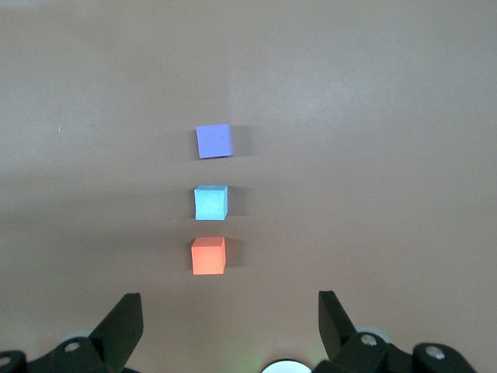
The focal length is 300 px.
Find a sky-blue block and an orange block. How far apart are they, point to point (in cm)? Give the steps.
Sky-blue block: pixel (211, 197), depth ≈ 59.5 cm
Orange block: pixel (207, 249), depth ≈ 61.3 cm
Gap across the image ≈ 10.6 cm
Depth gap = 61.3 - 59.5 = 1.8 cm
Straight-line distance = sqrt(gap across the image^2 + depth gap^2) = sqrt(10.6^2 + 1.8^2) = 10.8 cm
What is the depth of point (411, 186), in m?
0.63
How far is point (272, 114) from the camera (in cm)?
61.3
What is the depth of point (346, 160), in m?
0.62
